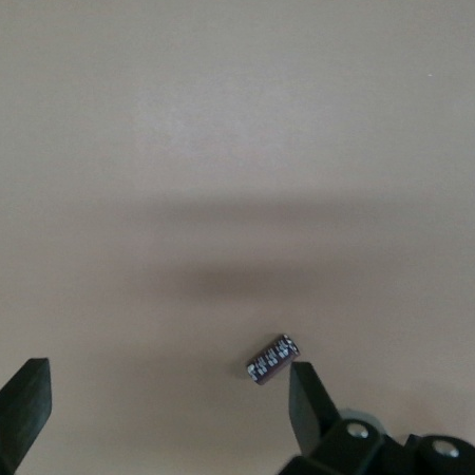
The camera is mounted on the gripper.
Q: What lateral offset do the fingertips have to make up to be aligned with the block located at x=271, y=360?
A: 10 cm to the right
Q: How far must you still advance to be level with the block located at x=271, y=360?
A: 30 cm
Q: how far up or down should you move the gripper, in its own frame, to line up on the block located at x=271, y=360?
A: 14 cm down
